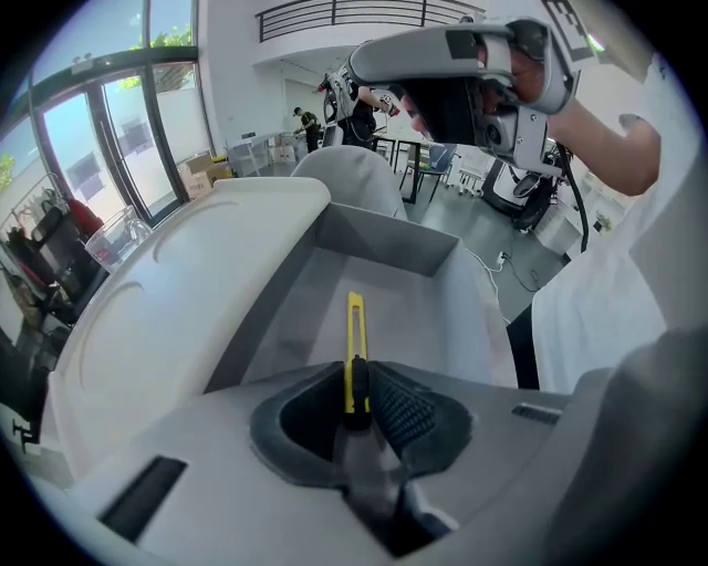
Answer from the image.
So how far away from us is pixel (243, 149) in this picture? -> About 2.102 m.
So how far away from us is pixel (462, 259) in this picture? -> About 0.126 m.
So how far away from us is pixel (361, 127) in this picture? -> About 1.043 m.
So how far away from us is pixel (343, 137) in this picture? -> About 1.121 m.
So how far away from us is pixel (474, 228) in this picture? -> About 1.735 m.
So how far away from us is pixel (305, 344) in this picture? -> About 0.116 m.
